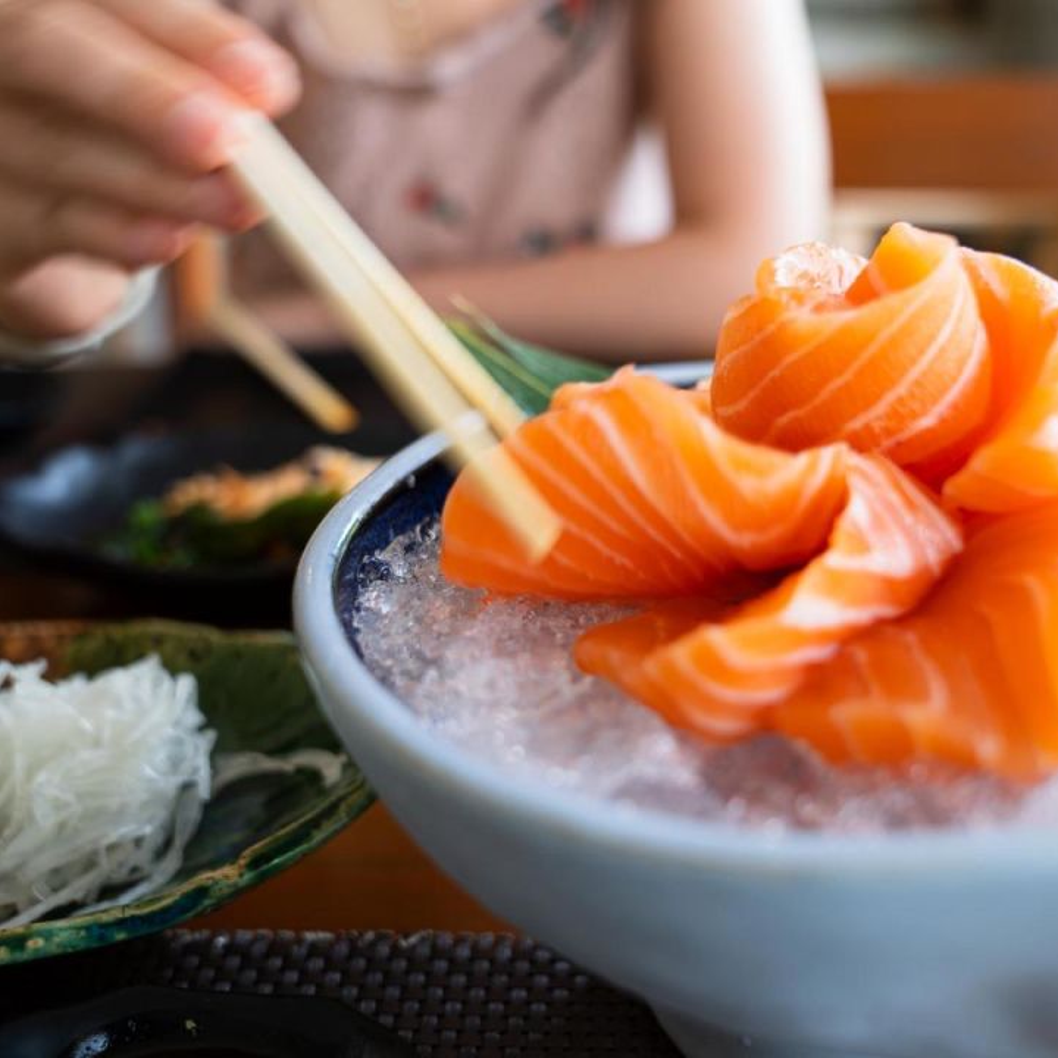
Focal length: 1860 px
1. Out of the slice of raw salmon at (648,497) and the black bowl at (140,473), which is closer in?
the slice of raw salmon
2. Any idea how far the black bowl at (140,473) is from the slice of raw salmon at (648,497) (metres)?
0.421 m
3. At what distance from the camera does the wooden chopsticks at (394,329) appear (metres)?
0.343 m
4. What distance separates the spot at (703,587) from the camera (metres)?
0.327 m
